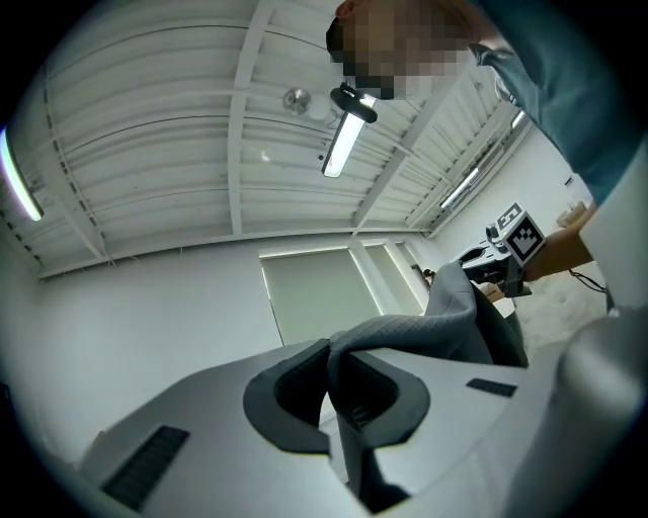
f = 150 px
Operator: The spot at pixel (199,342) or the spot at pixel (299,235), farther from camera?
Robot: The spot at pixel (299,235)
Operator: Report the depth difference of the spot at pixel (428,259) with respect to the spot at pixel (349,163).
Robot: ~1.68 metres
Operator: What's the depth to the spot at pixel (234,240)?
Robot: ~1.72 metres
Operator: I'd like to know which is nearer the camera: the spot at pixel (413,197) or the spot at pixel (305,158).
Robot: The spot at pixel (305,158)
Operator: how far the spot at pixel (234,240) from the spot at pixel (299,235)
Robot: ~0.94 metres
